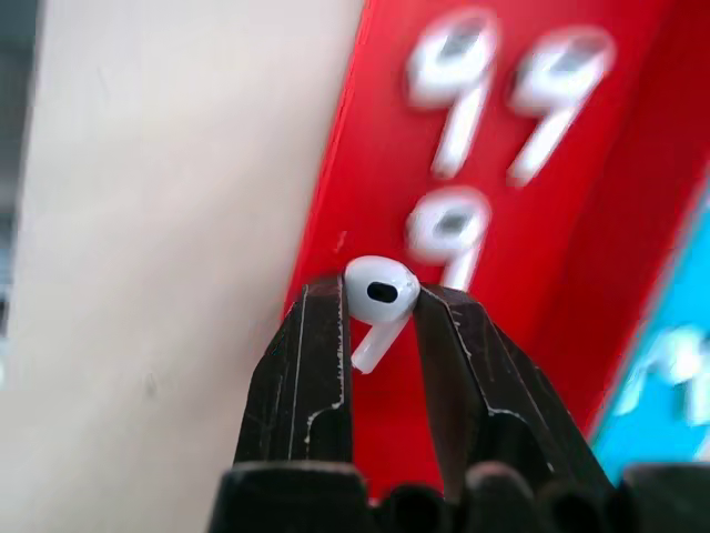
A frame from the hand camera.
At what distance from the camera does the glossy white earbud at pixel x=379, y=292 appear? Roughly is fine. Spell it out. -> ten centimetres
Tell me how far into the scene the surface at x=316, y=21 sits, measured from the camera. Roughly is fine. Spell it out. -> ten centimetres
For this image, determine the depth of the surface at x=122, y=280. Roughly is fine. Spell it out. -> eleven centimetres
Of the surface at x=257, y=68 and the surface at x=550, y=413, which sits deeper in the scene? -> the surface at x=257, y=68
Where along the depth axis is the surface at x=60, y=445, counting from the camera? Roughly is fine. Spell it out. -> twelve centimetres
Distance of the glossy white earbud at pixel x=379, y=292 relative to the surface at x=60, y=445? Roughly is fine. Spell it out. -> ten centimetres
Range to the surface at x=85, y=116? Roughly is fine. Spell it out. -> ten centimetres
